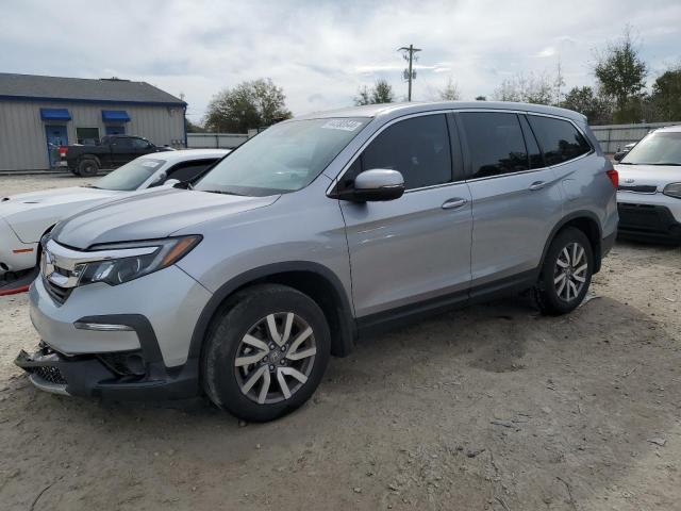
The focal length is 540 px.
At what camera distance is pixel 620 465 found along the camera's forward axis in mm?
2691

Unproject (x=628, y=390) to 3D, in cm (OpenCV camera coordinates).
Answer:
(184, 86, 347)

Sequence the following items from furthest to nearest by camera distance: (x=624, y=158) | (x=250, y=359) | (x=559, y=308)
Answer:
(x=624, y=158) → (x=559, y=308) → (x=250, y=359)

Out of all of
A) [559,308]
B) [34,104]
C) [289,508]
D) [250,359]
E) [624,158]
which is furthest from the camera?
[34,104]

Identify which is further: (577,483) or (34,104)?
(34,104)

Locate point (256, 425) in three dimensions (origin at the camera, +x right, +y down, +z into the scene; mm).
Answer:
(-471, 956, 3059)

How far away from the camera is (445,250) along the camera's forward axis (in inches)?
146

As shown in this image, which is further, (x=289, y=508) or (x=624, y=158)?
(x=624, y=158)

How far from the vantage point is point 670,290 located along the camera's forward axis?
18.3 feet

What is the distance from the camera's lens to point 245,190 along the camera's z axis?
3441 millimetres

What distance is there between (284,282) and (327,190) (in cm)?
60

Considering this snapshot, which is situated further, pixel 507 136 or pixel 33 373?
pixel 507 136

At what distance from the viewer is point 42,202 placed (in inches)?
233

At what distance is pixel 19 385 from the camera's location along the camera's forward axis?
3547 millimetres

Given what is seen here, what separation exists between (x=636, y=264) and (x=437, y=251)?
4.25 m

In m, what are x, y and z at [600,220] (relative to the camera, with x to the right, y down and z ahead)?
(2.34, -0.31, 4.89)

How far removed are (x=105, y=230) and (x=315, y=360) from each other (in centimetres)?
136

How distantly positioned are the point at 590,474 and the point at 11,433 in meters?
3.06

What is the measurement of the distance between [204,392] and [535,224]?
2850mm

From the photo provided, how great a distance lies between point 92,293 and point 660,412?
3240 mm

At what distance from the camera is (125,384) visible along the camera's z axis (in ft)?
8.77

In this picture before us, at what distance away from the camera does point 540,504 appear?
2422mm

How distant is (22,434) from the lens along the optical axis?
300 centimetres
